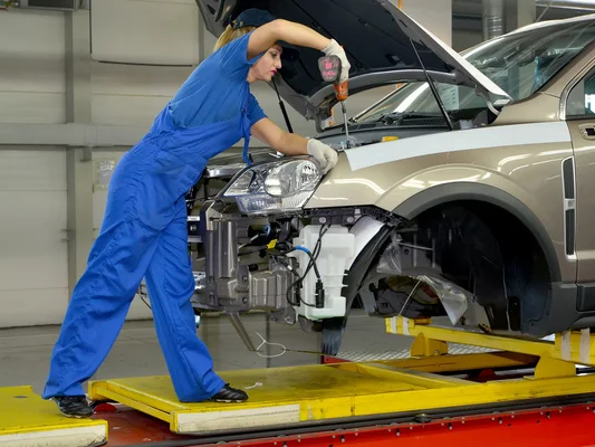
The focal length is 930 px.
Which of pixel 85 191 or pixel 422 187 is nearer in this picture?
pixel 422 187

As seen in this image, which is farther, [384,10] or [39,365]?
[39,365]

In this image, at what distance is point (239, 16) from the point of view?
12.9ft

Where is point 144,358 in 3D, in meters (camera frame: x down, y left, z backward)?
(1.19, 1.35, -8.17)

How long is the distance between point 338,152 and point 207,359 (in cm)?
99

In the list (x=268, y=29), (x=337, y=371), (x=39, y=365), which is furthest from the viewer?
(x=39, y=365)

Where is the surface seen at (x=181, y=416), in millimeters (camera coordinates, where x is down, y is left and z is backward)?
(719, 433, -3449)

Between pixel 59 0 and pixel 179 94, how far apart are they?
6655mm

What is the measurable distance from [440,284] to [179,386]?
55.2 inches

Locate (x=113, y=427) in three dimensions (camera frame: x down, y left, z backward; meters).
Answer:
(0.86, 0.78, -3.89)

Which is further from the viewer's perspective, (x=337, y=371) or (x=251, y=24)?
(x=337, y=371)

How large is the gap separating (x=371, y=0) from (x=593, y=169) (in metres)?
1.22

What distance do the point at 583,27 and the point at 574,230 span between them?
3.55ft

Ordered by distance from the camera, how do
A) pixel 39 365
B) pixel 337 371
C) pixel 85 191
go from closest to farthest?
pixel 337 371, pixel 39 365, pixel 85 191

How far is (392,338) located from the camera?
30.4ft

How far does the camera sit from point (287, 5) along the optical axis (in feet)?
14.0

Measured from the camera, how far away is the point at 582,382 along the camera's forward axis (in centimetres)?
437

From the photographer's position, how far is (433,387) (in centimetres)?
421

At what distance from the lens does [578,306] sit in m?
4.07

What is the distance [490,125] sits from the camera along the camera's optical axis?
405 cm

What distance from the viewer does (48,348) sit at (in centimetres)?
896

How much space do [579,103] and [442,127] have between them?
0.64 meters

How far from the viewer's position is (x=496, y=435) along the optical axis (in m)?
4.04
